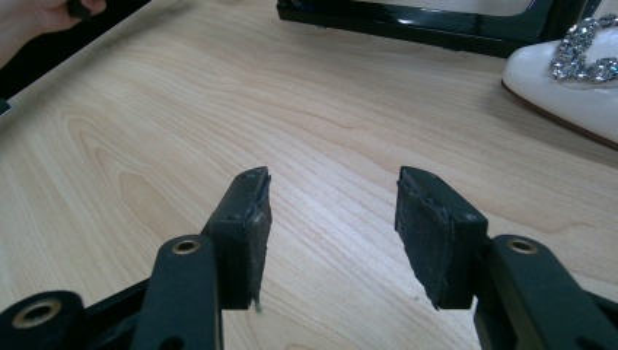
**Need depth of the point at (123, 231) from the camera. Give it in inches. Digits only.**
8.9

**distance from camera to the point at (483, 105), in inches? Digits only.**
7.9

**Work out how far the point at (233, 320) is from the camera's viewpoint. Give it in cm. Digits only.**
16.5

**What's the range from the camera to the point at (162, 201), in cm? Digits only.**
23.2

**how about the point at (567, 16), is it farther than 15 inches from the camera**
no

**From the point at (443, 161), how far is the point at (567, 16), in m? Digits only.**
0.112

